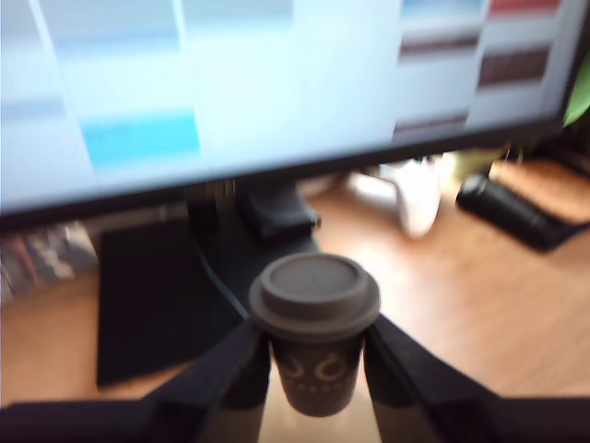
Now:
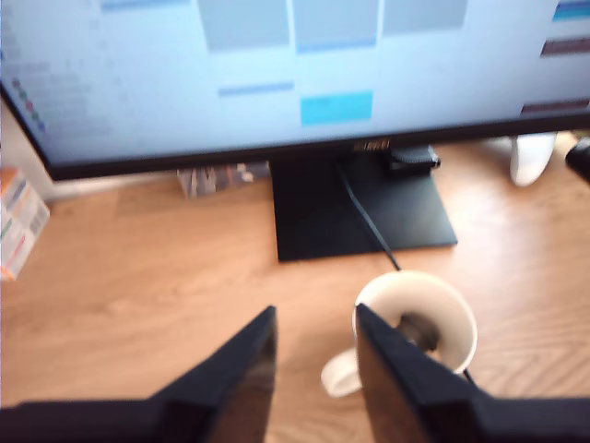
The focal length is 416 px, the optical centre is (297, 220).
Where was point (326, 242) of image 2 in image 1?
[177, 345]
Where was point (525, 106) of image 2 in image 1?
[397, 125]
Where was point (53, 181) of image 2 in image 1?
out of view
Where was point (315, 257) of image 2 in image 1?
[159, 373]
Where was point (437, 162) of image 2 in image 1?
[317, 222]
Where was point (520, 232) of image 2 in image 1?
[427, 290]
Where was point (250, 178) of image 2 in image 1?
[68, 272]
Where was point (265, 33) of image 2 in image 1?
out of view
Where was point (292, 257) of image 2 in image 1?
[119, 375]
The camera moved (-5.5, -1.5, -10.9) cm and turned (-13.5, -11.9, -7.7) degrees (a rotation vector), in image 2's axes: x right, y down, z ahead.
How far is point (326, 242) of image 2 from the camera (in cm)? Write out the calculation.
In image 1: (177, 345)
Lens distortion: small
With the camera's turn undone = (177, 345) rotated by (13.5, 11.9, 7.7) degrees = (261, 231)
Disparity in x = 261 - 326 = -65 px
Pixels from centre = 261 - 297 = -36 px
Depth = (focal length * move right - pixels from centre * move ahead) / disparity = (416 * (-5.5) - (-36) * (-10.9)) / (-65) = (-2288 - 392.4) / (-65) = -2680.4 / (-65) = 41.2 cm
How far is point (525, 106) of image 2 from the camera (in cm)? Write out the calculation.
In image 1: (397, 125)
Lens distortion: small
With the camera's turn undone = (397, 125) rotated by (13.5, 11.9, 7.7) degrees = (530, 24)
Disparity in y = 24 - 106 = -82 px
Pixels from centre = 24 - 220 = -196 px
Depth = (focal length * move down - pixels from centre * move ahead) / disparity = (416 * (-1.5) - (-196) * (-10.9)) / (-82) = (-624 - 2136.4) / (-82) = -2760.4 / (-82) = 33.7 cm
